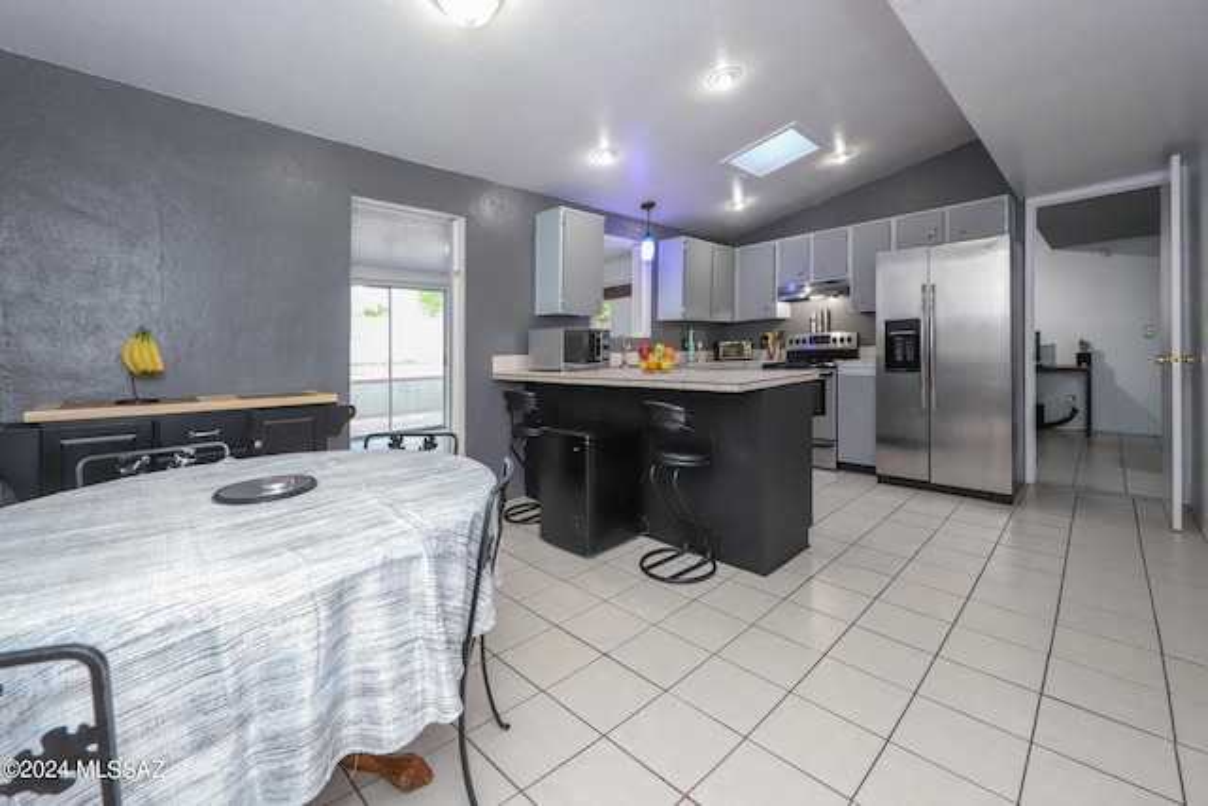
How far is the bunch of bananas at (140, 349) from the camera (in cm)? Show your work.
Endpoints: (143, 326), (143, 377)
Real span ≈ 24.9 cm
Apparent span = 377 - 326 = 51 px
Focal length ≈ 510 px
Distance from the camera = focal length × real span / apparent span = 510 × 24.9 / 51 = 249.0 cm
